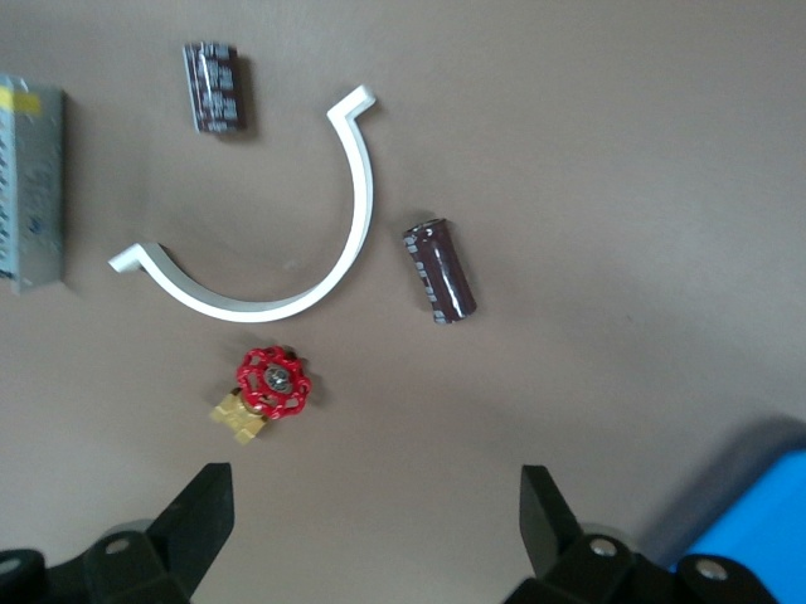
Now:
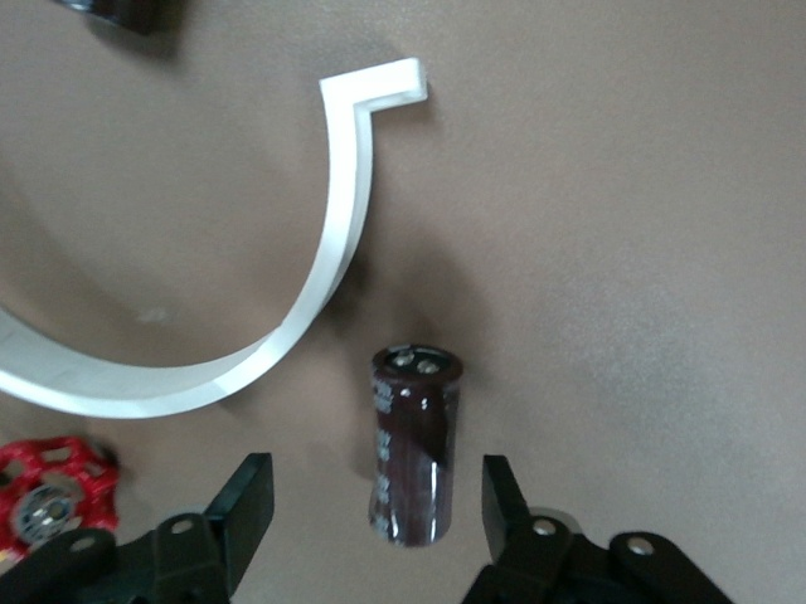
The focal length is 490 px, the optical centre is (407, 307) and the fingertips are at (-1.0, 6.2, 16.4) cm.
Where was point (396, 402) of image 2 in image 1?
[417, 241]
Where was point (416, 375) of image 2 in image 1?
[423, 230]
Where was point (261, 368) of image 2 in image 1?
[347, 261]
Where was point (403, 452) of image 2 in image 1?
[431, 268]
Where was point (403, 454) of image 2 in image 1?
[431, 269]
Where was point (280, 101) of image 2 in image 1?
[311, 133]
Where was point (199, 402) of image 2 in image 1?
[320, 295]
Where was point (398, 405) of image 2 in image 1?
[419, 246]
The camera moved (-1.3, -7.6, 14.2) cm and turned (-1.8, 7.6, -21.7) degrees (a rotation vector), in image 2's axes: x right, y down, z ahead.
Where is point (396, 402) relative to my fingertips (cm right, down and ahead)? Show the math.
Match in image 1: (417, 241)
Lens distortion: small
Corrected for the turn = (417, 241) rotated by (1.8, -7.6, 21.7) degrees = (380, 222)
Shift in y = 222 - 402 = -180 px
Pixels from centre = 222 - 307 = -85 px
Depth = (focal length * move down - pixels from centre * move ahead) / shift = (490 * (-7.6) - (-85) * 14.2) / (-180) = (-3724 - (-1207)) / (-180) = -2517 / (-180) = 14.0 cm
Right of the camera = (x - centre x) * depth / focal length = (396 - 407) * 14.0 / 490 = -0.3 cm
Down from the camera = (y - centre y) * depth / focal length = (402 - 307) * 14.0 / 490 = 2.7 cm
Offset = (right, down, depth) - fingertips = (-0.3, 2.7, 14.0) - (-1.0, 6.2, 16.4) = (0.7, -3.5, -2.4) cm
Between the fingers? no
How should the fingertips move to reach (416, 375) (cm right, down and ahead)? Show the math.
Match in image 1: (423, 230)
Lens distortion: small
Corrected for the turn = (423, 230) rotated by (1.8, -7.6, 21.7) degrees = (390, 214)
Shift in y = 214 - 375 = -161 px
Pixels from centre = 214 - 307 = -93 px
Depth = (focal length * move down - pixels from centre * move ahead) / shift = (490 * (-7.6) - (-93) * 14.2) / (-161) = (-3724 - (-1320.6)) / (-161) = -2403.4 / (-161) = 14.9 cm
Right of the camera = (x - centre x) * depth / focal length = (416 - 407) * 14.9 / 490 = 0.3 cm
Down from the camera = (y - centre y) * depth / focal length = (375 - 307) * 14.9 / 490 = 2.1 cm
Offset = (right, down, depth) - fingertips = (0.3, 2.1, 14.9) - (-1.0, 6.2, 16.4) = (1.3, -4.1, -1.5) cm
Between the fingers? no
